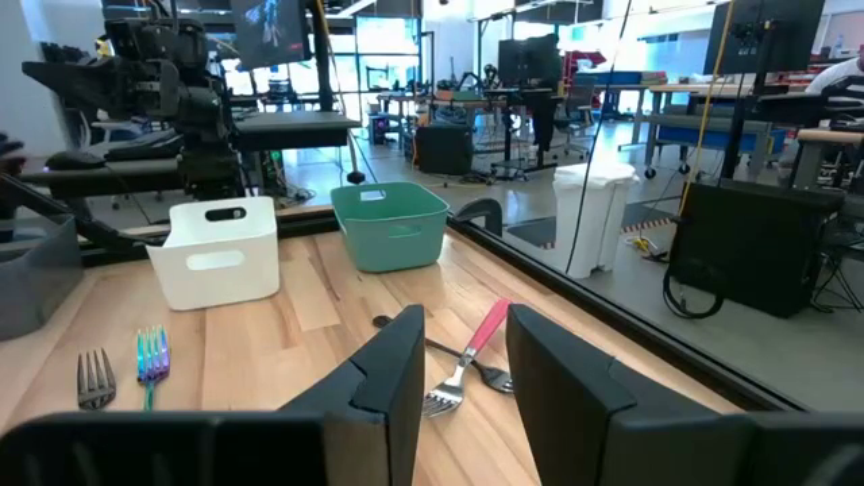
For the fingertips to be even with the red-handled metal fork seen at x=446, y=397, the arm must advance 192 millimetres.
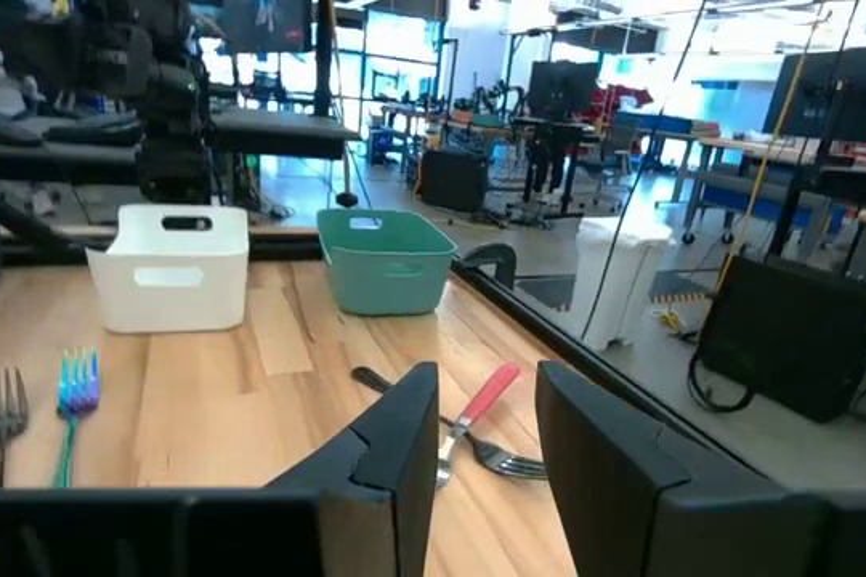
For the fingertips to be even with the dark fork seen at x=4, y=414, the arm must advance 209 millimetres.
